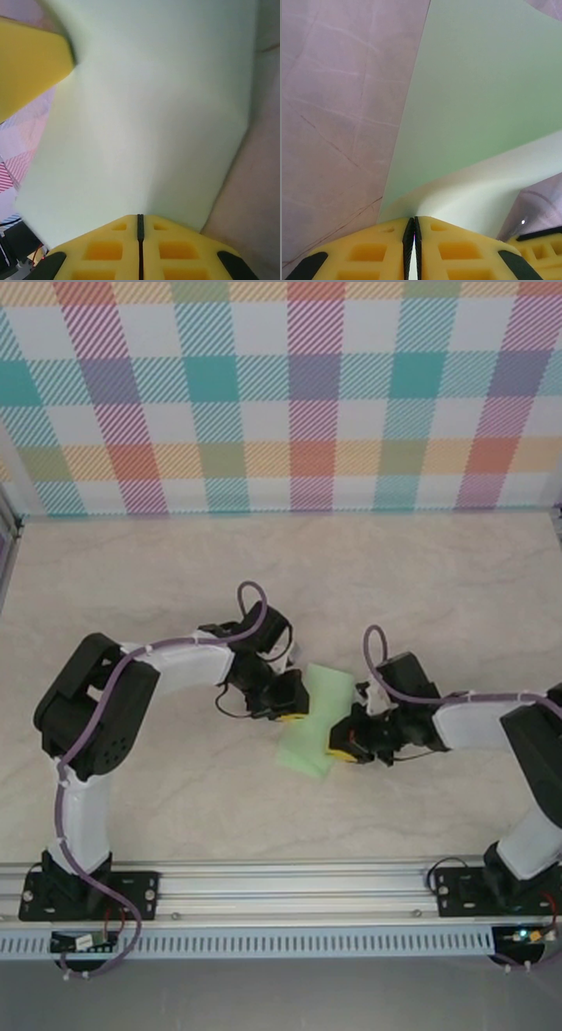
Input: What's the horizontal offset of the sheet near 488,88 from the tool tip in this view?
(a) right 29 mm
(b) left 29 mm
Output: a
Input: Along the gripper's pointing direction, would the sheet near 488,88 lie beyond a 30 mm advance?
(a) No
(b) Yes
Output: a
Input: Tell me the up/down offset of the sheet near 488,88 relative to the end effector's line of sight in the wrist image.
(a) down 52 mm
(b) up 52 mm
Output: b
